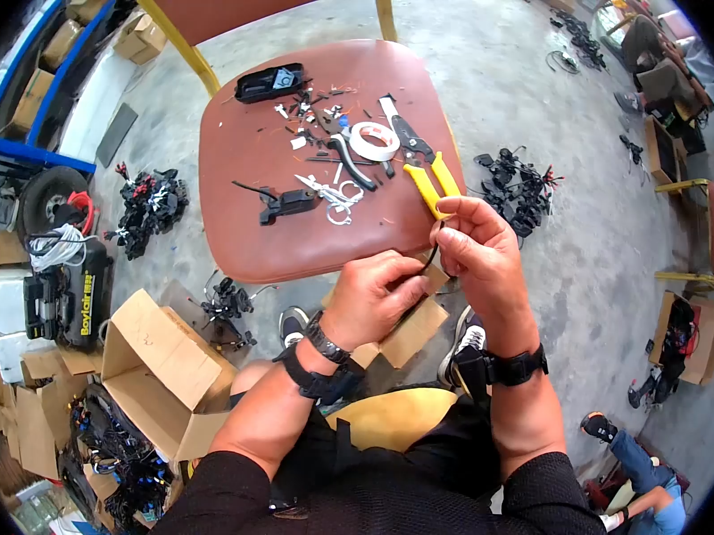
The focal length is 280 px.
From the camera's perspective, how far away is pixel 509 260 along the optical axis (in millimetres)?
230

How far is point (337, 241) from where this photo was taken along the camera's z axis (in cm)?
34.2

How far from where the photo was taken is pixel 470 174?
2.471 feet

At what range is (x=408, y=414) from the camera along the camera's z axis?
0.525 metres

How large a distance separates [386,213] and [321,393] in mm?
233

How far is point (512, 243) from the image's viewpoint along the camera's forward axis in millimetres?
238

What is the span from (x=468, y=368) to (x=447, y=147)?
0.281m

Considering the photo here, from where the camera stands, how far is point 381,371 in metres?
0.826

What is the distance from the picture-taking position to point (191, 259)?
0.845 m

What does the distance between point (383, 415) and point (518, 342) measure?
1.301 feet

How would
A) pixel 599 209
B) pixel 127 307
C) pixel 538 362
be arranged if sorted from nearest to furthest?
pixel 538 362 → pixel 127 307 → pixel 599 209

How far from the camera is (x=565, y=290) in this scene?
2.397ft

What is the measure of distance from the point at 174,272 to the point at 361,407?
0.833m

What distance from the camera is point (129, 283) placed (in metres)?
0.863

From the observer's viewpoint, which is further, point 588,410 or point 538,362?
point 588,410

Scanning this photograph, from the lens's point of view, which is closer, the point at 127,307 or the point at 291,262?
the point at 291,262

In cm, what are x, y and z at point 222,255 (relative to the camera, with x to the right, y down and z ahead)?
(-19.7, -1.9, 36.8)

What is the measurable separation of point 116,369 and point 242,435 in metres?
0.758

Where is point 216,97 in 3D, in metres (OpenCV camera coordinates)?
(-0.250, -0.308, 0.374)

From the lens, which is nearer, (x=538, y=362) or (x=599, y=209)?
(x=538, y=362)

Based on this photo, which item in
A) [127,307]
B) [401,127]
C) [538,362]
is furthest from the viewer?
[127,307]

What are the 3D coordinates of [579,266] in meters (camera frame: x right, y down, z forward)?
(0.768, -0.006, 0.717)

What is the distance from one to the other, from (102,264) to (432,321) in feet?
4.367
